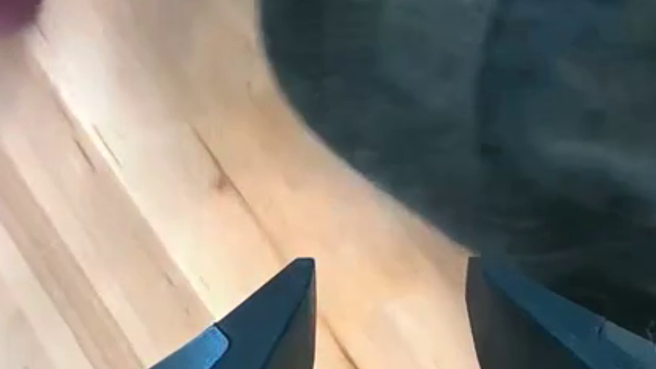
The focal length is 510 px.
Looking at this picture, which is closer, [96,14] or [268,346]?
[268,346]

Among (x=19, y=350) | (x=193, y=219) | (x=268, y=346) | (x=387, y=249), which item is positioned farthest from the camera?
(x=19, y=350)

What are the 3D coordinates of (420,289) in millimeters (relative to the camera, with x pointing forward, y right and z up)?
(196, 36, -41)

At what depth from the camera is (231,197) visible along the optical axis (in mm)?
226

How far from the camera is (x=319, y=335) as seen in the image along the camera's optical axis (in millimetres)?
211

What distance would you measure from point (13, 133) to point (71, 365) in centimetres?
12.1

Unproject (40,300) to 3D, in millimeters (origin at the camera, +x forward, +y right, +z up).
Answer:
(264, -145, -59)

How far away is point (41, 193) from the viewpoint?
0.264 m

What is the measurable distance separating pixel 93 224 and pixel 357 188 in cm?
13.4

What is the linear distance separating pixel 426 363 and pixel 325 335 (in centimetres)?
4.2

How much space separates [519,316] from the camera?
83mm

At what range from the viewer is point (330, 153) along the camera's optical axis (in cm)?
21.0

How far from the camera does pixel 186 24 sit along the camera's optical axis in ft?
0.771

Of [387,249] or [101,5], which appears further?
[101,5]

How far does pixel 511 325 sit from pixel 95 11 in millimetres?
245

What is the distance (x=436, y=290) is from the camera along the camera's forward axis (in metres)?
0.194

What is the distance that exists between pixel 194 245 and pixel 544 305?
17.8 centimetres

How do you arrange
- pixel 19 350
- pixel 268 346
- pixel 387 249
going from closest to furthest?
1. pixel 268 346
2. pixel 387 249
3. pixel 19 350

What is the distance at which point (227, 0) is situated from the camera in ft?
0.747

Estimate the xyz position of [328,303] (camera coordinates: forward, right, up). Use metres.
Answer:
(0.210, 0.001, -0.049)

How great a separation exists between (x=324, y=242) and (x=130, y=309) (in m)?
0.104

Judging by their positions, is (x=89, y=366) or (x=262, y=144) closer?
(x=262, y=144)

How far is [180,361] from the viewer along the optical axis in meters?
0.065
